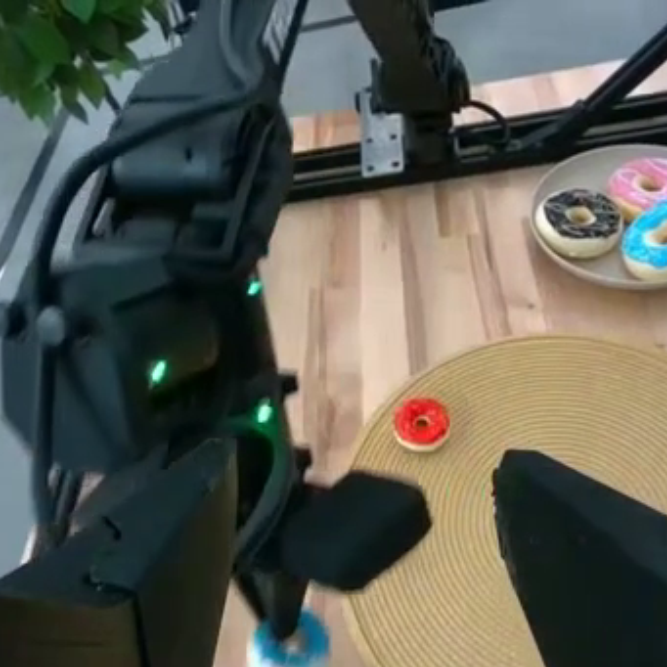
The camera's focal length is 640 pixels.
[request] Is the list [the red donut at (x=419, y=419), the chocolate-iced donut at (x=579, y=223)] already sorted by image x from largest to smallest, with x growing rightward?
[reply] No
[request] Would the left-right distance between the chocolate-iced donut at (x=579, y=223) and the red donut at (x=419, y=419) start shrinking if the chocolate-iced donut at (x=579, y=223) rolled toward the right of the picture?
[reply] No
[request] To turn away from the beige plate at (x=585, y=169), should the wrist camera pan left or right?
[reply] Left
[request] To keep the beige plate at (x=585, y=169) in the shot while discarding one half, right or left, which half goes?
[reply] Left
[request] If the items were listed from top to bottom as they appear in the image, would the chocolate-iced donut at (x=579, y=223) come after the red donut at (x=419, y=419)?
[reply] No
